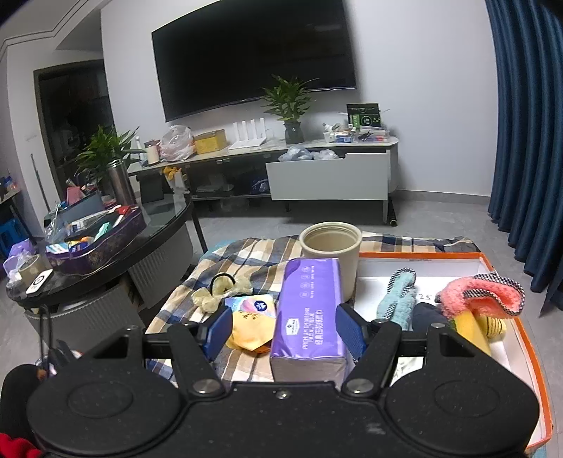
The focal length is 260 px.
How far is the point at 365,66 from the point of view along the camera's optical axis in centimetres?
124.6

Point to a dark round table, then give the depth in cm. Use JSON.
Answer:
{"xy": [123, 264], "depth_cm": 52.8}

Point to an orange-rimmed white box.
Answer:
(528, 356)

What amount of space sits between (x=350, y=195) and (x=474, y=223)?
2.694 feet

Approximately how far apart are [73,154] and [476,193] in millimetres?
4887

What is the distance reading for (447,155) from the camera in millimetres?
1370

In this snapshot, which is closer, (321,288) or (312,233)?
(321,288)

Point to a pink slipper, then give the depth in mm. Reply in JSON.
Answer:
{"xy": [482, 296], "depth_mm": 211}

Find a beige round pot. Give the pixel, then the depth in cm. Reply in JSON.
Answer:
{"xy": [330, 254], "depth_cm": 33.3}

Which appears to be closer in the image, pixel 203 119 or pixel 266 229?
pixel 266 229

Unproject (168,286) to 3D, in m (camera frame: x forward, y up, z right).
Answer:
(0.732, -0.119, -0.347)

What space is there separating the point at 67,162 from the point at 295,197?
3.757 m

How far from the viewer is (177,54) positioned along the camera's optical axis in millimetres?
1410

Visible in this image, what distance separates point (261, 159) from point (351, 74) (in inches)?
29.74

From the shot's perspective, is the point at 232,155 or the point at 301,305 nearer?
the point at 301,305

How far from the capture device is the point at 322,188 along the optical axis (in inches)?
50.44

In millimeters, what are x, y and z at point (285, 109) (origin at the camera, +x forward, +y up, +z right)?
(1331, 775, 8)

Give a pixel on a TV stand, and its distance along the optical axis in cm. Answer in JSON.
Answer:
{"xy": [316, 169], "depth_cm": 123.4}

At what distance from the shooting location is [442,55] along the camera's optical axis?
1026 millimetres

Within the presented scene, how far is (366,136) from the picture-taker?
1.258m

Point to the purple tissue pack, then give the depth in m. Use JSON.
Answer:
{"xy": [308, 317], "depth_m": 0.250}

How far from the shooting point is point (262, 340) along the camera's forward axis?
325 mm

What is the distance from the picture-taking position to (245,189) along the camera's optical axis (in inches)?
62.85
